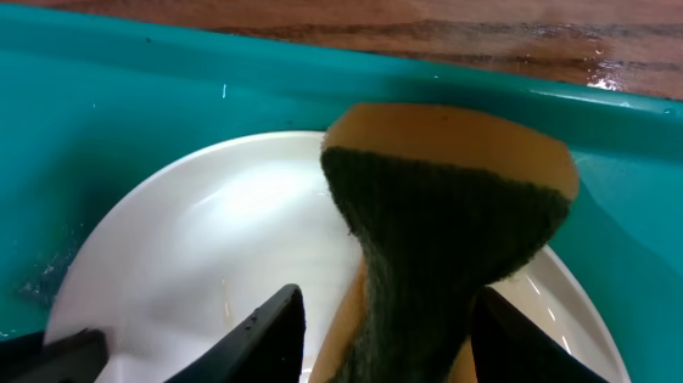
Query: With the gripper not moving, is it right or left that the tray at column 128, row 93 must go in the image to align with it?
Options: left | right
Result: right
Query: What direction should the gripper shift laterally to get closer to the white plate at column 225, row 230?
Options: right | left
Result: left
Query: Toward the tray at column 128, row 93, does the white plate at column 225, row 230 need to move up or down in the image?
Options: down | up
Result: up
